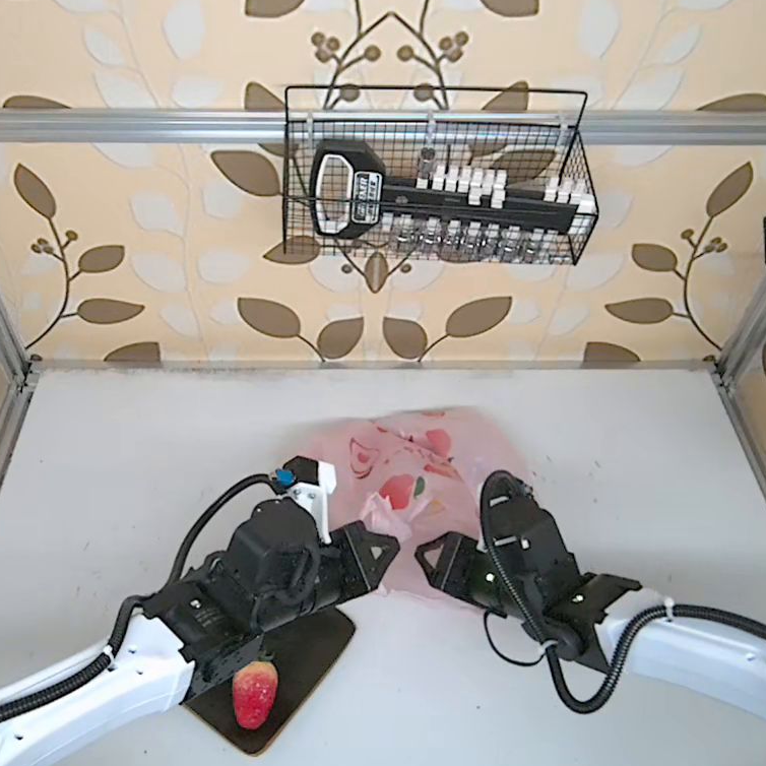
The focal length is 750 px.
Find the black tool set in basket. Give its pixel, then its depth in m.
(353, 194), 0.860 m
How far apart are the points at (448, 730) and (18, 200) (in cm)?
89.9
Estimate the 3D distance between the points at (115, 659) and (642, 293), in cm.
96.2
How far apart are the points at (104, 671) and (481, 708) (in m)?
0.508
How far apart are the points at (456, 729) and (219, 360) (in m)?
0.700
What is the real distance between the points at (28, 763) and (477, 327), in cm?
94.2
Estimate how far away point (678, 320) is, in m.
1.190
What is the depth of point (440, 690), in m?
0.893
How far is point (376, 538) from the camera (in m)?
0.759
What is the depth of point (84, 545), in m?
1.023
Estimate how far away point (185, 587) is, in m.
0.619
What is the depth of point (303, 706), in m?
0.871
